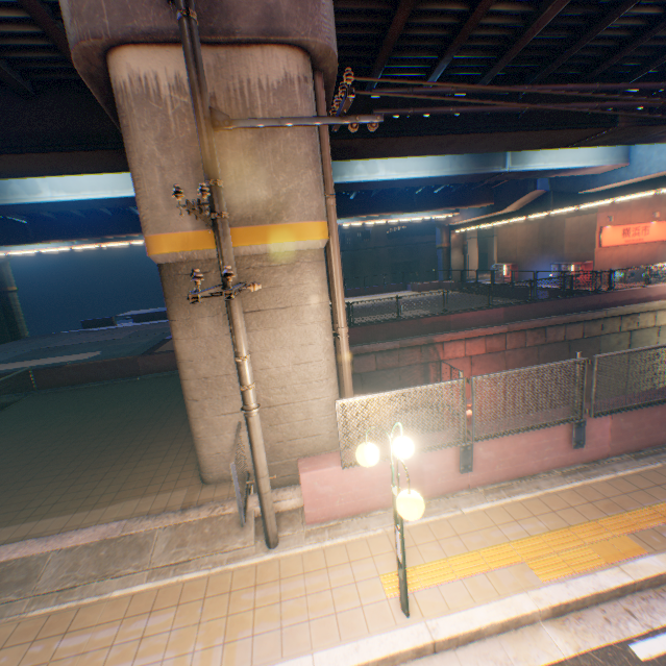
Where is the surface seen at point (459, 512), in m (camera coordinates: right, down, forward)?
(2.13, 3.03, 5.65)

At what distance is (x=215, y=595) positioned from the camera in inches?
182

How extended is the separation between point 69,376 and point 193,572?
528 inches

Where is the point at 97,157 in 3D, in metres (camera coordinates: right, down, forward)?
(-6.59, -4.89, 9.32)

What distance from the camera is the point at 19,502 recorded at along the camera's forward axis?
6.85 meters

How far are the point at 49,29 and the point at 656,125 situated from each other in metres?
17.6

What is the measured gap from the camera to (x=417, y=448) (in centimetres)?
556

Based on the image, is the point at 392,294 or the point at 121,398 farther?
the point at 392,294

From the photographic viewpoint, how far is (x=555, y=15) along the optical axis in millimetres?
7576

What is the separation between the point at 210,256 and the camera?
19.6 ft

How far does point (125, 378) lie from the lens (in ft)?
48.3

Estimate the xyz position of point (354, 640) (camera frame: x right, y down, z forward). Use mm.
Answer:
(255, 3599, 3910)

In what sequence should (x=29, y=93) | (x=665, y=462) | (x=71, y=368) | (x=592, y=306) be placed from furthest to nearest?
(x=592, y=306) → (x=71, y=368) → (x=29, y=93) → (x=665, y=462)

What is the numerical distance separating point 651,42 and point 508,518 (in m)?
13.6

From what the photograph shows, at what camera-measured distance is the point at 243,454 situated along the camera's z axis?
6471 mm

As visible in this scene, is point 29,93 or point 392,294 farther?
point 392,294

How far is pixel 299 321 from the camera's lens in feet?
21.4

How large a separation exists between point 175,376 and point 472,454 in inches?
497

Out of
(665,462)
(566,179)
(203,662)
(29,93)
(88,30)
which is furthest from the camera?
(566,179)

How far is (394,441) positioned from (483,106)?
35.7 ft

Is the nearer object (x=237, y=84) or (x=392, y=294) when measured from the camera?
(x=237, y=84)

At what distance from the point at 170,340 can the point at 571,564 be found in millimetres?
18220

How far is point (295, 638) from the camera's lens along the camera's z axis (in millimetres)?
3997
